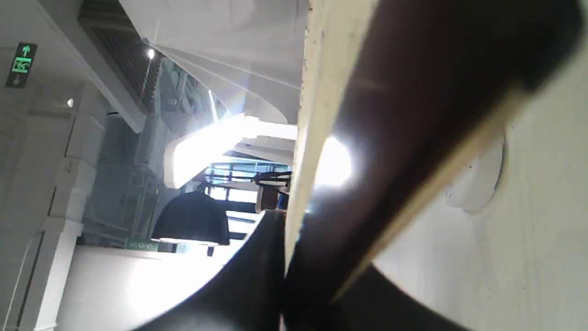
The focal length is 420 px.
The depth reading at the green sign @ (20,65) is 3.5 m.
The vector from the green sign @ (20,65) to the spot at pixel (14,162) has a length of 1.4 m.
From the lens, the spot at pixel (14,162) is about 4.4 m away.
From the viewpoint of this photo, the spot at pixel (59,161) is 4.5 m away.
